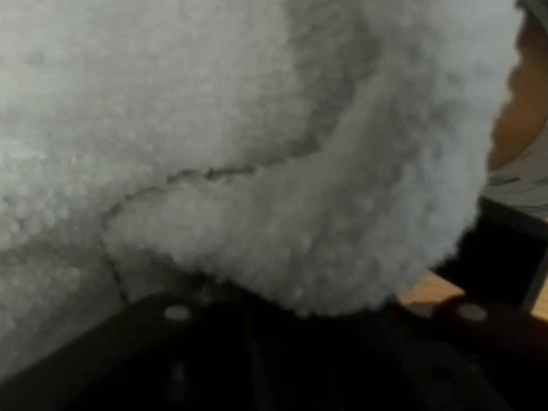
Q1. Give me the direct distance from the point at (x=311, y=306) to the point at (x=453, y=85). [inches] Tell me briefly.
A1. roughly 1.6 inches

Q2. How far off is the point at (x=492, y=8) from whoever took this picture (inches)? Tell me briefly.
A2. That's 4.3 inches.

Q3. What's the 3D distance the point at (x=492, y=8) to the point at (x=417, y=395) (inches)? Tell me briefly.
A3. Around 2.2 inches.

